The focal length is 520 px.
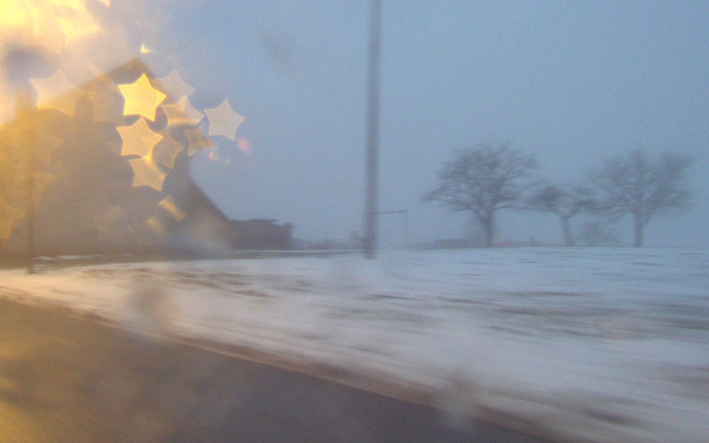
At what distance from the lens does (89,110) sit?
93.1 feet

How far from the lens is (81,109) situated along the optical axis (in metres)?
28.1

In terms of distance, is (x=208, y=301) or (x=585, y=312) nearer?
(x=585, y=312)

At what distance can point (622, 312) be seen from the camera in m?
6.80

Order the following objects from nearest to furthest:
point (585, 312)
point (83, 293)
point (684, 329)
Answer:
point (684, 329), point (585, 312), point (83, 293)

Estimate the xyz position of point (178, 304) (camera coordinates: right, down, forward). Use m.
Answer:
(-3.32, 1.52, 9.95)

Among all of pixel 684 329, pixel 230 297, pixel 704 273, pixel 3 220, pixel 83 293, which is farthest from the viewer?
pixel 3 220

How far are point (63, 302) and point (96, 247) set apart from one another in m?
18.7

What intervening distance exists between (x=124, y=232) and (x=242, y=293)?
72.9ft

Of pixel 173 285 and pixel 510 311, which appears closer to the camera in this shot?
pixel 510 311

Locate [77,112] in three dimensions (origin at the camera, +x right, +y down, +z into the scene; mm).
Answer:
(-14534, -5546, 27930)

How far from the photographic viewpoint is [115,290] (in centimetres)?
1194

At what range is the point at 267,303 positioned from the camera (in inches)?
355

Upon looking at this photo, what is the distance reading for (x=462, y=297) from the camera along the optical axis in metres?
8.46

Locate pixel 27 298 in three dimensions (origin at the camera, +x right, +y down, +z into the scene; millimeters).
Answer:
(-7561, 1728, 12358)

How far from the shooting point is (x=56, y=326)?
9536mm

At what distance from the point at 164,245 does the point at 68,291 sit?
62.3 feet

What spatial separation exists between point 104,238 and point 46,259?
297cm

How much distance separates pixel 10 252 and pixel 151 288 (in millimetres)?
18207

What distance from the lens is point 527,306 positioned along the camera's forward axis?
7.39m

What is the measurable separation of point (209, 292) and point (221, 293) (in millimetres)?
274

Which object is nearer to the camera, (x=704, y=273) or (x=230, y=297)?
(x=230, y=297)

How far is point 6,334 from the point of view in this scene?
850cm
